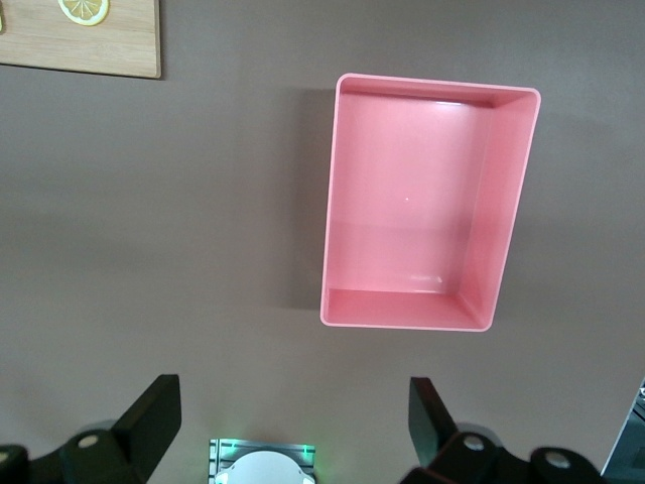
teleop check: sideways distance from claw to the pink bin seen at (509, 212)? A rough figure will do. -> 25 centimeters right
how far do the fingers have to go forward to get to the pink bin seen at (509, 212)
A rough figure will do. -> around 34 centimeters
